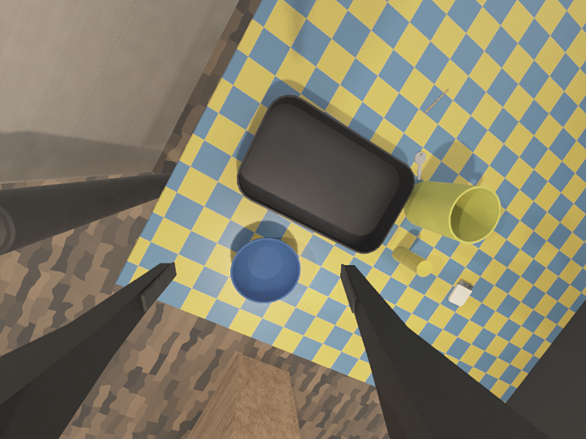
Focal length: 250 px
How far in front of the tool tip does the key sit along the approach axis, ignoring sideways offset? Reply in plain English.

The key is 30.6 centimetres ahead.

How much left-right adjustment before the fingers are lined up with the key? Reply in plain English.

Looks like 23.7 centimetres right.

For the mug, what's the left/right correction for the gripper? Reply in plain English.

It's 30.3 centimetres right.

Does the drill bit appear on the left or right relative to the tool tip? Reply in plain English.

right

